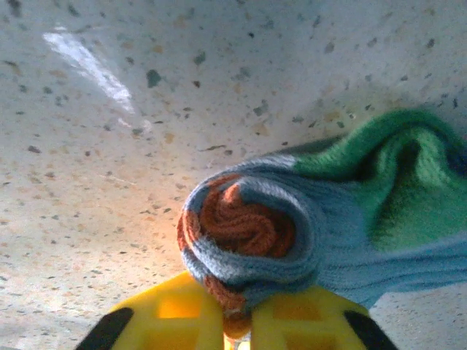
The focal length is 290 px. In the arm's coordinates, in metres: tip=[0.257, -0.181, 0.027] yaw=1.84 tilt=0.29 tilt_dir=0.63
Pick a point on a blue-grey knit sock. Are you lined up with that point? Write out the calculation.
Blue-grey knit sock: pixel (306, 219)
Spot straight below the gripper: (232, 231)
Error right in the image ≈ 0.019 m
Error up in the image ≈ 0.028 m
Image right, in the arm's axes = (cos(yaw), sin(yaw)) = (cos(1.84), sin(1.84)) = (-0.266, 0.964)
Image up, in the arm's axes = (-sin(yaw), cos(yaw)) = (-0.964, -0.266)
Move = error right × image right + error up × image up = 0.019 × (-0.266, 0.964) + 0.028 × (-0.964, -0.266) = (-0.032, 0.011) m
New position = tip + move = (0.257, -0.181) + (-0.032, 0.011) = (0.225, -0.170) m
Distance to move = √((-0.032)² + 0.011²) = 0.034 m
Lined up (within 0.02 m)? 0.034 ≥ 0.02, so no
